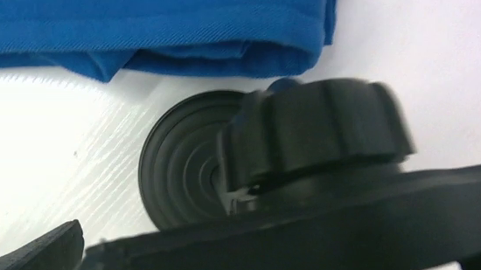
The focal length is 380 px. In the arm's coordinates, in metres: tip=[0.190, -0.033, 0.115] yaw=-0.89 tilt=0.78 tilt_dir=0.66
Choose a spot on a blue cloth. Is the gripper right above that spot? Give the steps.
Blue cloth: at (197, 25)
Where the gripper would land: (187, 229)
Error right in the picture ≈ 0.005 m
Error up in the picture ≈ 0.091 m
Picture right, in the arm's axes = (cos(yaw), sin(yaw)) = (cos(-0.89), sin(-0.89)) = (0.629, -0.777)
Picture up, in the arm's axes = (-sin(yaw), cos(yaw)) = (0.777, 0.629)
Move = error right × picture right + error up × picture up = 0.005 × (0.629, -0.777) + 0.091 × (0.777, 0.629) = (0.074, 0.053) m
Target = tip + move = (0.190, -0.033) + (0.074, 0.053) = (0.264, 0.020) m
Length of the move = √(0.074² + 0.053²) = 0.091 m
Lined up (within 0.02 m)? 0.091 ≥ 0.02, so no
